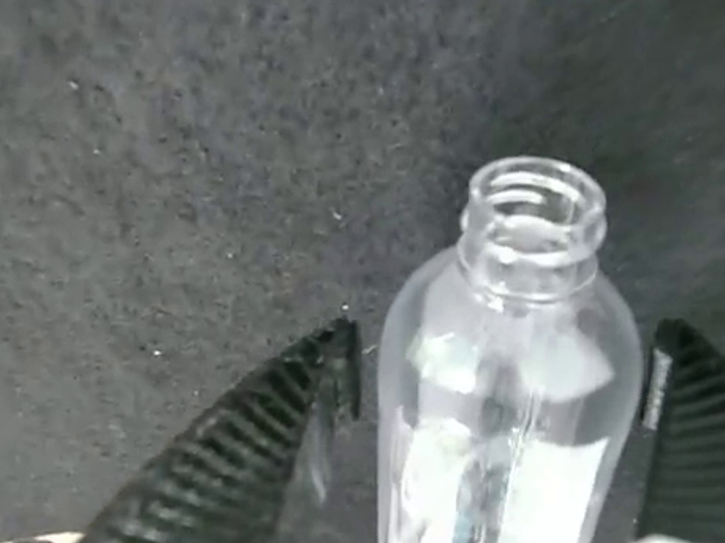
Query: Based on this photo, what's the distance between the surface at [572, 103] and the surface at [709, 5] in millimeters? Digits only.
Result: 22
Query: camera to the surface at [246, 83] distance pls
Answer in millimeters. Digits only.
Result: 117
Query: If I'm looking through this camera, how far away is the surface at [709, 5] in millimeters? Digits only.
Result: 93
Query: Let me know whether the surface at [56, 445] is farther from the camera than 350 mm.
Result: no
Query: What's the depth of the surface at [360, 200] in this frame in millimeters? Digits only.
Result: 126
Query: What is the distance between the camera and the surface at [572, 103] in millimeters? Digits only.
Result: 106
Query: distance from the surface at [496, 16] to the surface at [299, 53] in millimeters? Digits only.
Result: 31
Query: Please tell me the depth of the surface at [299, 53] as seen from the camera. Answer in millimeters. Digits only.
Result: 111
